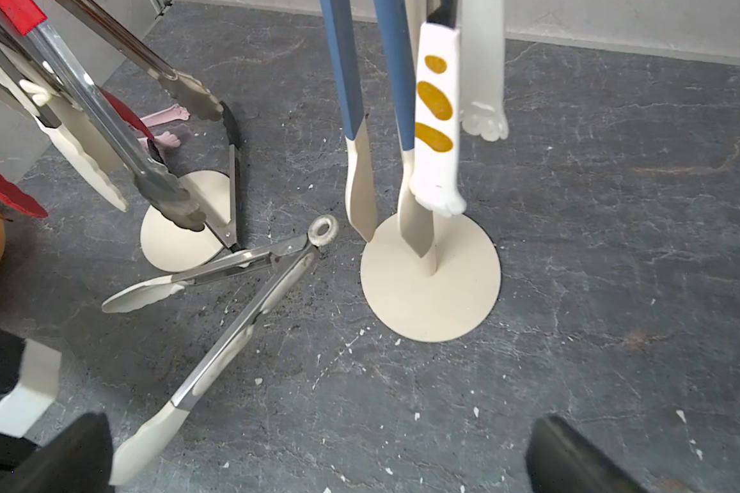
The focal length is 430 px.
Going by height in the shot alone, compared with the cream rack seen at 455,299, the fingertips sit lower.
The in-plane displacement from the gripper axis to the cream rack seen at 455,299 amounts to 12.4cm to the right and 19.1cm down.
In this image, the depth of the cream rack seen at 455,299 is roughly 42.0cm.
